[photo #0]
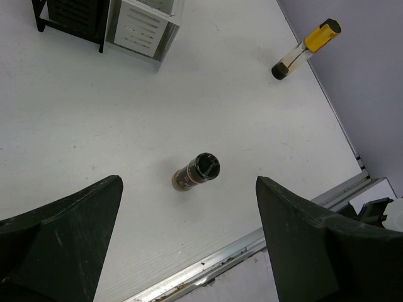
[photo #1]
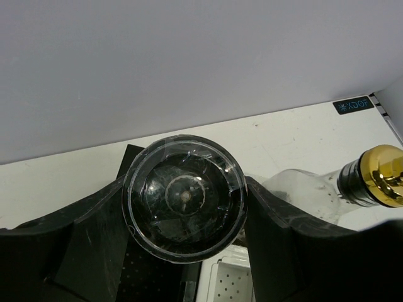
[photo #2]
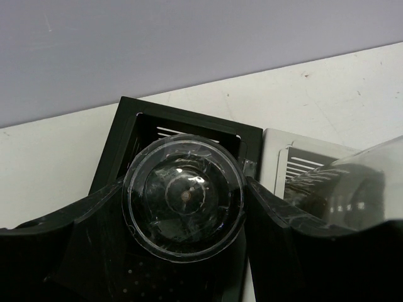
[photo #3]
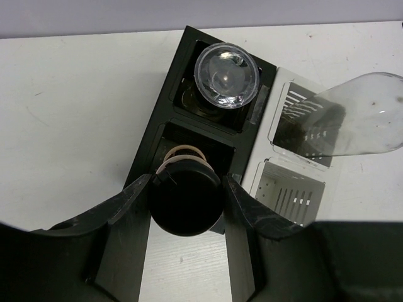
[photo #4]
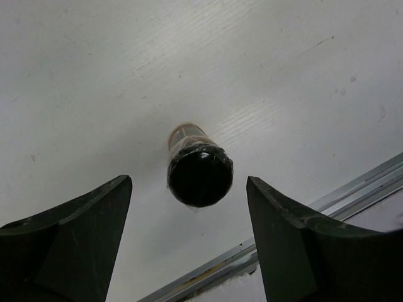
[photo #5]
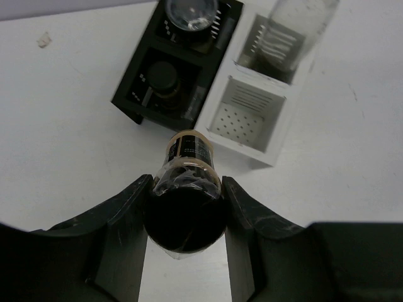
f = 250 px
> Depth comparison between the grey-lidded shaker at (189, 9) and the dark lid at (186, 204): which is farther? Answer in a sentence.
The grey-lidded shaker is the more distant one.
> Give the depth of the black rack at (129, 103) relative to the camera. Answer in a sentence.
The depth is 311 millimetres.
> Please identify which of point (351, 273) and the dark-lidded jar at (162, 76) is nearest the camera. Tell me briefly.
Looks like point (351, 273).
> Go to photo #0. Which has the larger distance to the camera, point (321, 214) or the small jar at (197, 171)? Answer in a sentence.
The farther one is the small jar at (197, 171).
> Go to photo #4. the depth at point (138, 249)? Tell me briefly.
Looks like 277 millimetres.
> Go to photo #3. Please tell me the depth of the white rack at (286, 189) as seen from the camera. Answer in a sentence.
The camera is 338 millimetres from the white rack at (286, 189).
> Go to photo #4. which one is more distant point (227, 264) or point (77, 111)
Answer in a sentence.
Point (227, 264) sits farther back.
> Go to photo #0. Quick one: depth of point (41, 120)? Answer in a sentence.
I'd estimate 383 millimetres.
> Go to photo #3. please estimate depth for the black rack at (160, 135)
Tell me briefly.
Roughly 237 millimetres.
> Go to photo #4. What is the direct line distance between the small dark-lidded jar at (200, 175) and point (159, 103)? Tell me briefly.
roughly 115 millimetres
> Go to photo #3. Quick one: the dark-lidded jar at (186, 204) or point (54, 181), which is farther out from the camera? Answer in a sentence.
It's point (54, 181).
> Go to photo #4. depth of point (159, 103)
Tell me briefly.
About 238 millimetres from the camera.
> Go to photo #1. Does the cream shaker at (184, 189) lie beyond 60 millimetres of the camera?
yes
